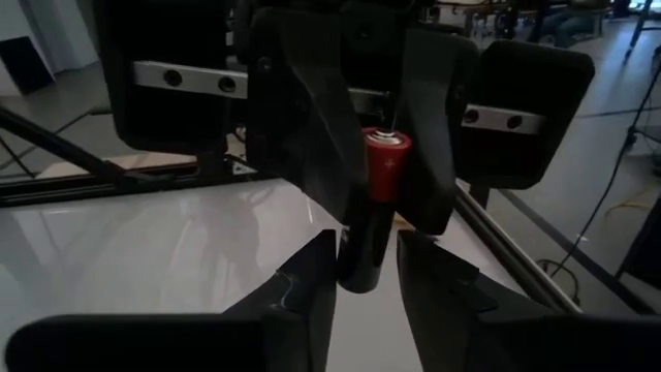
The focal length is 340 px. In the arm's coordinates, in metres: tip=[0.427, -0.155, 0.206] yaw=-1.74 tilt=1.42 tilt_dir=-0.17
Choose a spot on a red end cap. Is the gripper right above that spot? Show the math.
Red end cap: at (386, 151)
Spot straight below the gripper: below the image
Gap right in the image ≈ 0.005 m
Gap up in the image ≈ -0.009 m, after correcting for the viewing angle (in raw pixels, the point is above the landing spot)
Image right, in the arm's axes = (cos(yaw), sin(yaw)) = (cos(-1.74), sin(-1.74)) = (-0.168, -0.986)
Image up, in the arm's axes = (-sin(yaw), cos(yaw)) = (0.986, -0.168)
Move = gap right * image right + gap up * image up = 0.005 * (-0.168, -0.986) + (-0.009) * (0.986, -0.168) = (-0.010, -0.003) m
Goal = tip + move = (0.427, -0.155) + (-0.010, -0.003) = (0.417, -0.158) m
Distance to move = sqrt((-0.010)^2 + (-0.003)^2) = 0.010 m
Lined up (within 0.02 m)? 0.010 < 0.02, so yes
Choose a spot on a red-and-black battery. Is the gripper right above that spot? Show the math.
Red-and-black battery: at (364, 243)
Spot straight below the gripper: below the image
Gap right in the image ≈ -0.001 m
Gap up in the image ≈ -0.015 m, after correcting for the viewing angle (in raw pixels, the point is above the landing spot)
Image right, in the arm's axes = (cos(yaw), sin(yaw)) = (cos(-1.74), sin(-1.74)) = (-0.168, -0.986)
Image up, in the arm's axes = (-sin(yaw), cos(yaw)) = (0.986, -0.168)
Move = gap right * image right + gap up * image up = -0.001 * (-0.168, -0.986) + (-0.015) * (0.986, -0.168) = (-0.015, 0.004) m
Goal = tip + move = (0.427, -0.155) + (-0.015, 0.004) = (0.412, -0.151) m
Distance to move = sqrt((-0.015)^2 + 0.004^2) = 0.016 m
Lined up (within 0.02 m)? 0.016 < 0.02, so yes
